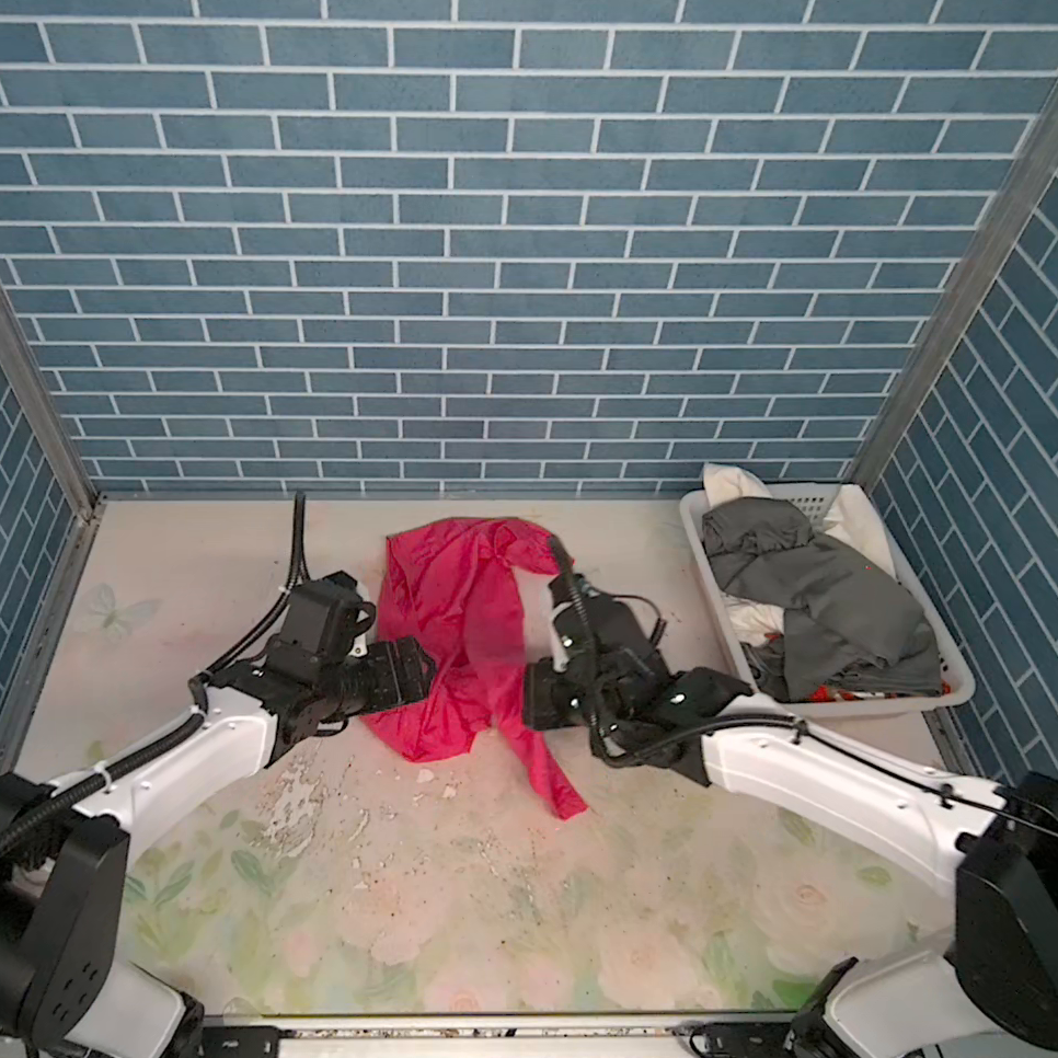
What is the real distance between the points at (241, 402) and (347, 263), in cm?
26.4
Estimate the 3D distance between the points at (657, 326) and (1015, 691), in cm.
60.5
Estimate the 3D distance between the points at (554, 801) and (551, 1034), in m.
0.226
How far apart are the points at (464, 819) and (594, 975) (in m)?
0.205
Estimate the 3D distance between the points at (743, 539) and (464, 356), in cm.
44.4
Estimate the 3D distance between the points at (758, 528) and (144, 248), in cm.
85.3
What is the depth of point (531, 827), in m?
0.908
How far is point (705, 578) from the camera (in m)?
1.011
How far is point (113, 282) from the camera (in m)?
0.995
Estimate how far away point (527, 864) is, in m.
0.883
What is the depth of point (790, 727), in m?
0.547
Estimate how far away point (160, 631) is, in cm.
108.4
